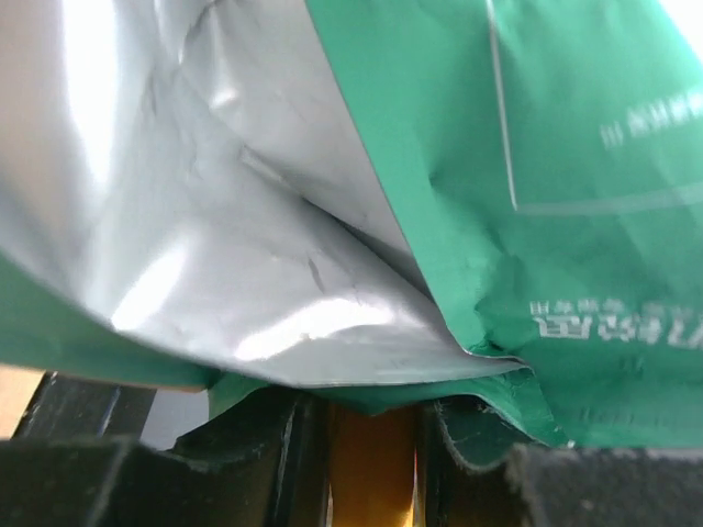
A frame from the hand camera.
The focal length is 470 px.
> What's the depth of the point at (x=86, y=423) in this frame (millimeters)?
310
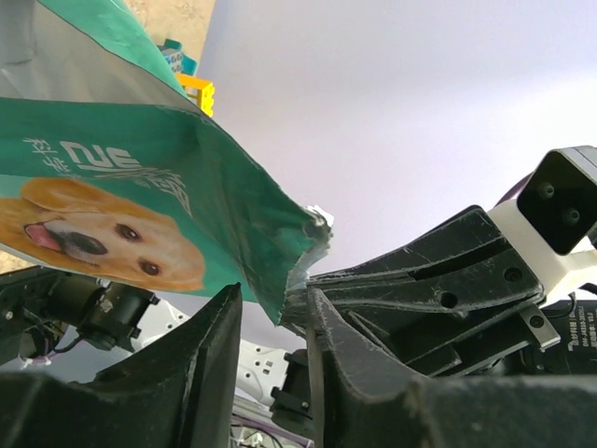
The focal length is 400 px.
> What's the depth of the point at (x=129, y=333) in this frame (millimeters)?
499
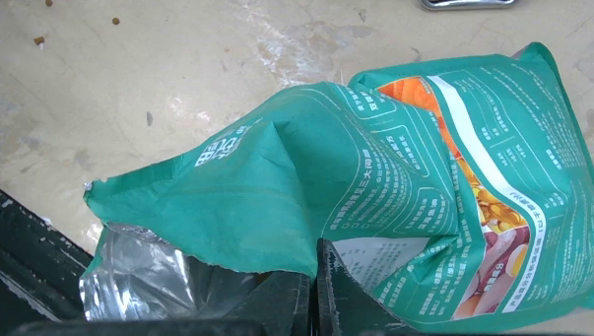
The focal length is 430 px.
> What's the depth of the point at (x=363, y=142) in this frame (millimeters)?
169
